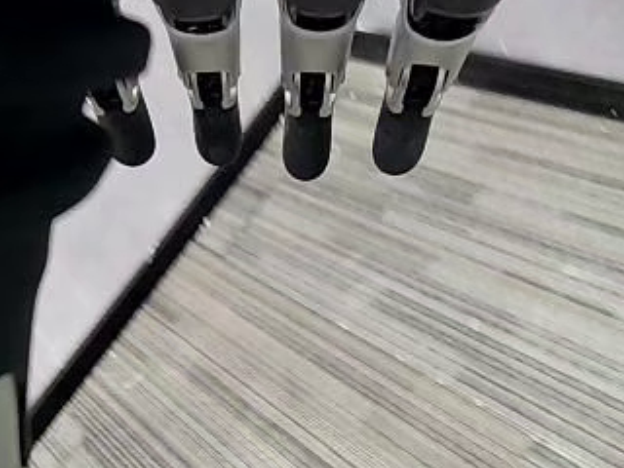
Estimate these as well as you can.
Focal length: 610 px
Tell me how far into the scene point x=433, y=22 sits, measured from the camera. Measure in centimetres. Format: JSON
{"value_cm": 13.7}
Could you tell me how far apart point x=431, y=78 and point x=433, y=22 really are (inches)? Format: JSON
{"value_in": 0.9}
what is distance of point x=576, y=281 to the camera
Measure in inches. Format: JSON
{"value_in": 26.4}
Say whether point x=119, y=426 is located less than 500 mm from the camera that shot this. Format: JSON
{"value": false}
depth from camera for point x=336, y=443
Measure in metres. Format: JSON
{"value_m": 0.660}
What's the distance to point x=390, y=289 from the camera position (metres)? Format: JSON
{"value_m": 0.741}
